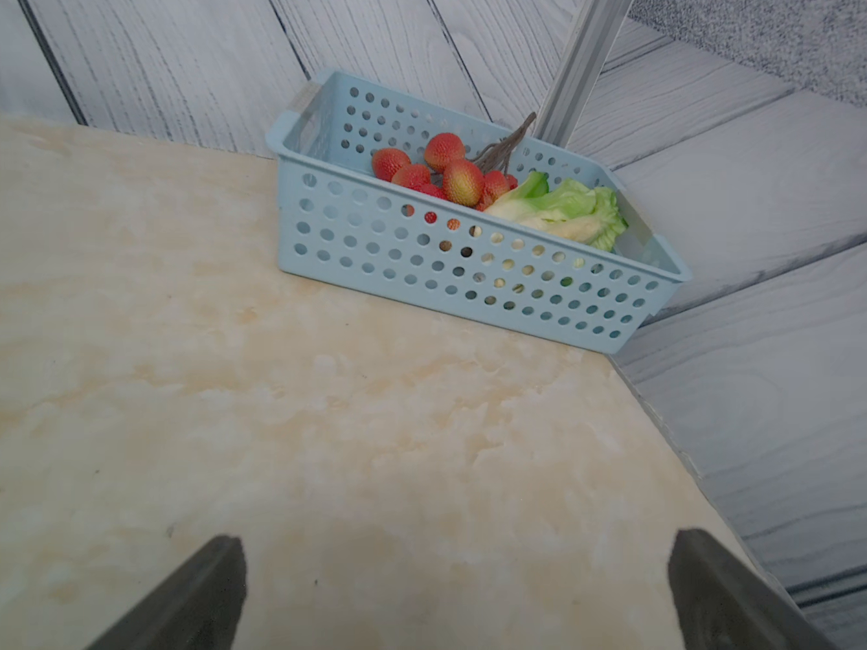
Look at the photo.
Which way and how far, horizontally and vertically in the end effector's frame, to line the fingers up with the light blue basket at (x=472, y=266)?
12 millimeters to the right, then 30 millimeters down

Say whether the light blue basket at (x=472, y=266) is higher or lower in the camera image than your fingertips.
Higher

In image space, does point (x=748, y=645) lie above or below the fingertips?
Below

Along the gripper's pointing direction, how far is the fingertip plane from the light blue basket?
About 195 millimeters

